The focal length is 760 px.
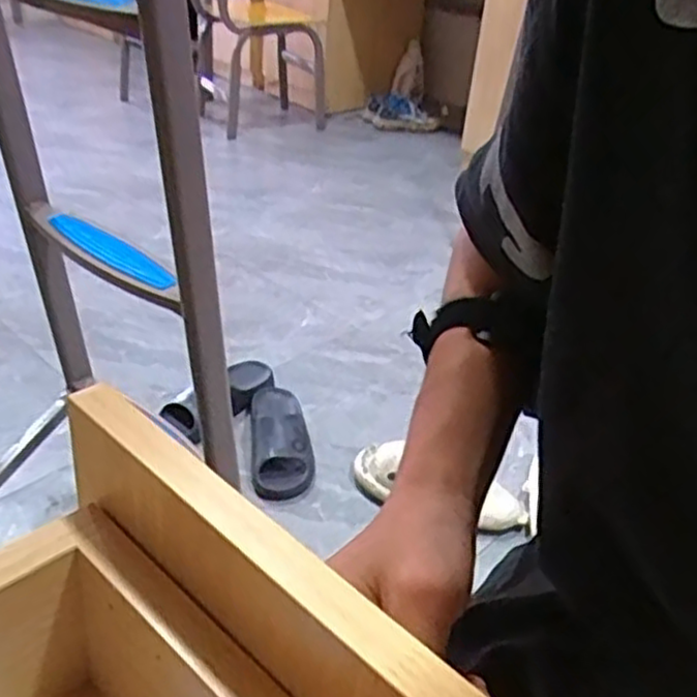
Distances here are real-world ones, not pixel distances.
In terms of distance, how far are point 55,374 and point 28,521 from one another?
35.3cm

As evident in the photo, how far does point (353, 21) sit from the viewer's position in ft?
8.641

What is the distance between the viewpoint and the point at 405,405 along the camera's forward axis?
1462 mm

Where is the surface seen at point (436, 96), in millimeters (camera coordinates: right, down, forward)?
(318, -906, 2726)

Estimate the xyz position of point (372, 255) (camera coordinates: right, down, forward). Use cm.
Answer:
(6.2, -23.6, 193.2)

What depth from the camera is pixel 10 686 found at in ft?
0.953

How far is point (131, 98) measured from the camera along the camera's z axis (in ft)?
8.904

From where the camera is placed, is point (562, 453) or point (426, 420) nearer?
point (562, 453)

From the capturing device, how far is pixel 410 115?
268.5 cm

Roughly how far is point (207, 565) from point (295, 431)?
1.029 metres

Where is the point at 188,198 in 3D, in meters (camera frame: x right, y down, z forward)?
(-0.142, -0.133, 0.671)

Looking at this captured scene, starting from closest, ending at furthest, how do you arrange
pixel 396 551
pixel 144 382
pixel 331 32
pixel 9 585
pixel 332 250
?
pixel 9 585 → pixel 396 551 → pixel 144 382 → pixel 332 250 → pixel 331 32

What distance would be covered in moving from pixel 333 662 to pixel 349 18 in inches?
106.19

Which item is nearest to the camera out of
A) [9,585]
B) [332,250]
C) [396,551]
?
[9,585]

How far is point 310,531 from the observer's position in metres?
1.183

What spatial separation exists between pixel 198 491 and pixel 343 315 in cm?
145.0

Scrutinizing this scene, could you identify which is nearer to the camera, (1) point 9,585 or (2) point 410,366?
(1) point 9,585

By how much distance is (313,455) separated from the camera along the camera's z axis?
4.315ft

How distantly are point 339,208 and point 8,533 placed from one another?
1290 millimetres

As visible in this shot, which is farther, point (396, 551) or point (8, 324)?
point (8, 324)

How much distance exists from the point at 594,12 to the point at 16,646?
299mm

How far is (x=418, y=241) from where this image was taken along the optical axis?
199.6 centimetres

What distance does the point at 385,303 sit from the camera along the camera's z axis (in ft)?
5.726
